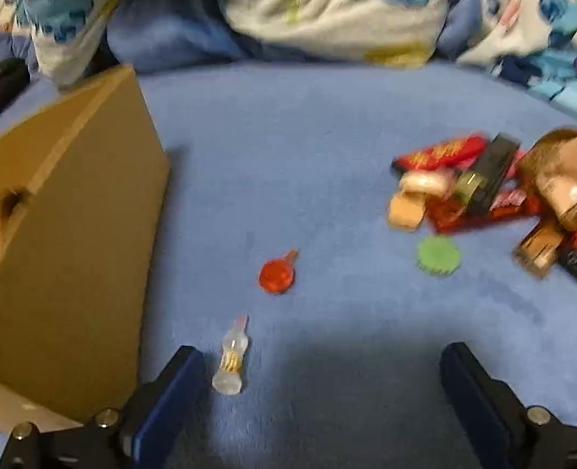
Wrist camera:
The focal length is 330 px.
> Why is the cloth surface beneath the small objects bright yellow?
The surface beneath the small objects is not yellow; it is blue.
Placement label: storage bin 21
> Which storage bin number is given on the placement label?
The placement label gives storage bin number 21.
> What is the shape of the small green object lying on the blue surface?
The small green object is round and appears flat, like a disc.
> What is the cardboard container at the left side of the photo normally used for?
It is normally used for holding, storing or transporting items.
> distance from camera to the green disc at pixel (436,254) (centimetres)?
I'd say 13.9 centimeters.
